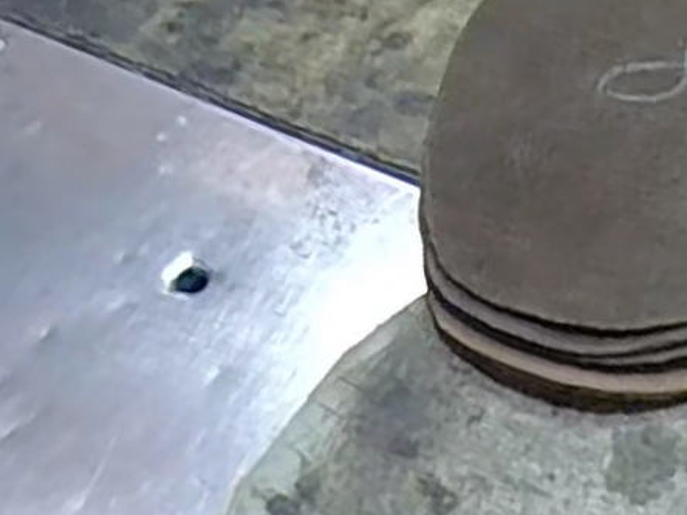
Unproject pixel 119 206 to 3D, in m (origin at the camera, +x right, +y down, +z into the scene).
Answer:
(-0.094, -0.022, 0.495)

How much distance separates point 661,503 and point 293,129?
11.12 inches

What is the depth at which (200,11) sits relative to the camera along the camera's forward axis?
591mm

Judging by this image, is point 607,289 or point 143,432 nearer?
point 607,289

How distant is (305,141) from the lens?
50.7 cm

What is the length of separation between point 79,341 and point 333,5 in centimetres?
22.1

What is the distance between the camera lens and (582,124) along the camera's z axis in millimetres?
351

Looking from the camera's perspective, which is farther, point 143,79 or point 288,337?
point 143,79

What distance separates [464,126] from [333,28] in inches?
8.71

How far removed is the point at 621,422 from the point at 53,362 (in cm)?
23.8

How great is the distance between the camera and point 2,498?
1.362 ft

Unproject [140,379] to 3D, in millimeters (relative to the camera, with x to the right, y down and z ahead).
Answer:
(-76, 46, 444)

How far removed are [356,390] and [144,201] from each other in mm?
198

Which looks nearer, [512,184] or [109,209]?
[512,184]

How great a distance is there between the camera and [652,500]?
0.295 metres

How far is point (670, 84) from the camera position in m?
0.353

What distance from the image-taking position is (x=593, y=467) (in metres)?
0.304

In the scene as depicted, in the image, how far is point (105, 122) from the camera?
0.529 metres

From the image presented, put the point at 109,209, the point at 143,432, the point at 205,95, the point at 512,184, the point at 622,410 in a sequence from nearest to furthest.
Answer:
the point at 622,410 < the point at 512,184 < the point at 143,432 < the point at 109,209 < the point at 205,95

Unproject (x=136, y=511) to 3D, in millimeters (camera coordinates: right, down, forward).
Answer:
(-70, 87, 407)

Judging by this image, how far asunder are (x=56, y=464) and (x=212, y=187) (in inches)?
5.30

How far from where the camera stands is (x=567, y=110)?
355 mm

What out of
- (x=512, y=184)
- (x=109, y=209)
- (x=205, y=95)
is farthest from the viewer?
(x=205, y=95)
